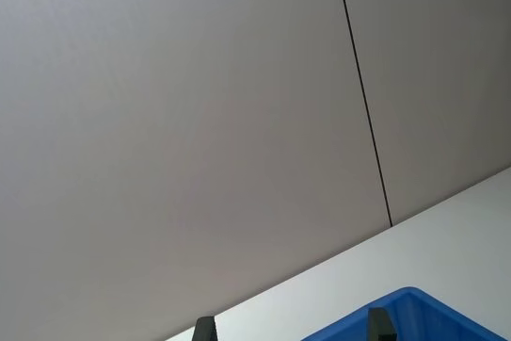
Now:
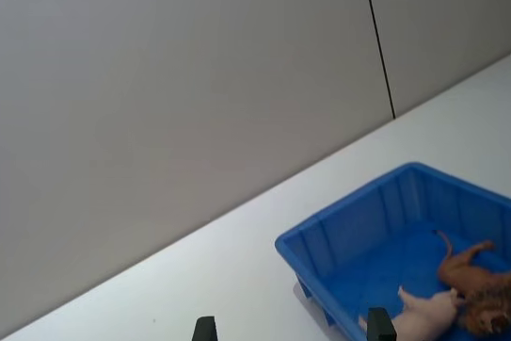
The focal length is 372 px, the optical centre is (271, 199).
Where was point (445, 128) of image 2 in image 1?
[442, 243]
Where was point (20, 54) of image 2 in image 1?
[27, 148]
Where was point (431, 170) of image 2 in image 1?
[430, 299]
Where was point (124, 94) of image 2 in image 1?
[123, 191]
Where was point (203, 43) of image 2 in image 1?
[207, 148]
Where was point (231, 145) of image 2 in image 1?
[225, 246]
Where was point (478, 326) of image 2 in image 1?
out of view
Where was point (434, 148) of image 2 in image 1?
[431, 264]
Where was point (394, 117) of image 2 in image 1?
[391, 225]
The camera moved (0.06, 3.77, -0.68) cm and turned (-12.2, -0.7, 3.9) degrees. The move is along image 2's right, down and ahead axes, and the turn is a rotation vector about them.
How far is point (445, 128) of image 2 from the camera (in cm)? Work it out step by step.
In image 1: (442, 243)
Lens distortion: small
With the camera's turn undone = (442, 243) rotated by (12.2, 0.7, -3.9) degrees = (448, 152)
Shift in y = 152 - 128 = 24 px
Pixels from centre = 152 - 199 = -47 px
Depth = (focal length * move down - pixels from centre * move ahead) / shift = (372 * 3.77 - (-47) * (-0.68)) / 24 = (1402.44 - 31.96) / 24 = 1370.48 / 24 = 57.1 cm
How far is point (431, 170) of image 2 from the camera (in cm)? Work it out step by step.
In image 1: (430, 299)
Lens distortion: small
With the camera's turn undone = (430, 299) rotated by (12.2, 0.7, -3.9) degrees = (434, 207)
Shift in y = 207 - 170 = 37 px
Pixels from centre = 207 - 199 = 8 px
Depth = (focal length * move down - pixels from centre * move ahead) / shift = (372 * 3.77 - 8 * (-0.68)) / 37 = (1402.44 - (-5.44)) / 37 = 1407.88 / 37 = 38.1 cm
